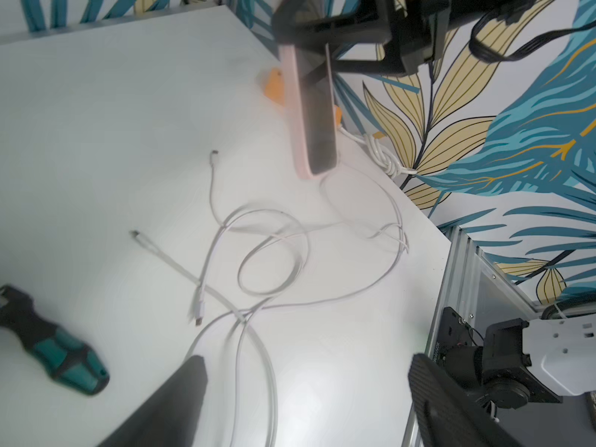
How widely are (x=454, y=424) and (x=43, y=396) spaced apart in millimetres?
313

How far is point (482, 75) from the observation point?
0.410 metres

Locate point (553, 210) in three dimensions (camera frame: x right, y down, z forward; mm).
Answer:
(501, -24, 471)

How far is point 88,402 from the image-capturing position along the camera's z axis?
23.0 cm

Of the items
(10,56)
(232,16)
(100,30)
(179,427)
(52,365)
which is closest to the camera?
(179,427)

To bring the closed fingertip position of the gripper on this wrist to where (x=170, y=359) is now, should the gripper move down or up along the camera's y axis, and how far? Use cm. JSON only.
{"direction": "down", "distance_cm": 8.2}

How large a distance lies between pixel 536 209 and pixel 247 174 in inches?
22.44

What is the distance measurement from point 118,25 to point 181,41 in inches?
3.55

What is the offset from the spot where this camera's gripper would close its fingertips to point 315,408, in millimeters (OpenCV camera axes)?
(19, 163, 212)

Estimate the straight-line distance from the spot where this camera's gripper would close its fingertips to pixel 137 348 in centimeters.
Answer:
24.2

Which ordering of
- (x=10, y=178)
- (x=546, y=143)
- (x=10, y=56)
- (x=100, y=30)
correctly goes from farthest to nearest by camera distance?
1. (x=546, y=143)
2. (x=100, y=30)
3. (x=10, y=56)
4. (x=10, y=178)

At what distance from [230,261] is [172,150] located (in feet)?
0.560

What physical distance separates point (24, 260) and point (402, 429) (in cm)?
47.8

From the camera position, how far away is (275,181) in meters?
0.417

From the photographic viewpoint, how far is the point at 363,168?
530 millimetres

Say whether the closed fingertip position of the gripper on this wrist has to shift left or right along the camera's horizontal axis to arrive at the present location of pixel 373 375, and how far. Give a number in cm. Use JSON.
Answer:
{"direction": "right", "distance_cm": 10.6}

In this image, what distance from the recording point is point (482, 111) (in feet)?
1.443

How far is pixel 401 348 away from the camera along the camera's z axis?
394mm

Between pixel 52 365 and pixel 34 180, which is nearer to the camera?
pixel 52 365

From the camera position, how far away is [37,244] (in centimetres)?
25.9

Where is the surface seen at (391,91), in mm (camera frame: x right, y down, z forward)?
(191, -253, 504)

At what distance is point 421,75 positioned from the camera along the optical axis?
45.8 cm

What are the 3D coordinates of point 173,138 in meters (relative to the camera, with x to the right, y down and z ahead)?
(-0.180, -0.116, 0.369)

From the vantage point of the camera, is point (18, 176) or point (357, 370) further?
point (357, 370)

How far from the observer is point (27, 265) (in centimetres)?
25.0

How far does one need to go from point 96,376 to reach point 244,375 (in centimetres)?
13.7

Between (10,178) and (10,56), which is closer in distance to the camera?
(10,178)
